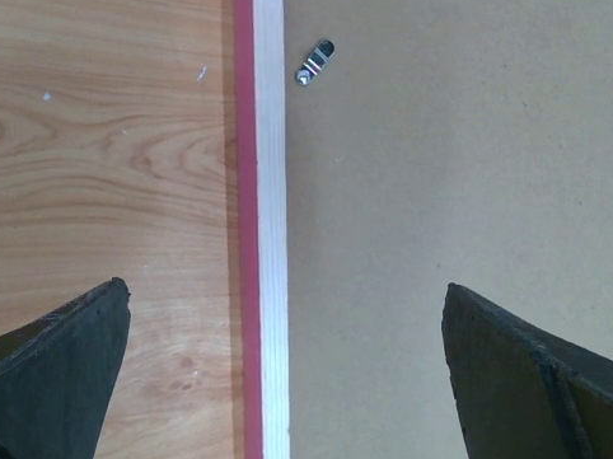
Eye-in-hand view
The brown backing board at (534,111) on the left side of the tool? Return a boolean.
false
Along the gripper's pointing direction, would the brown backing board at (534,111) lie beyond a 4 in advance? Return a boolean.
true
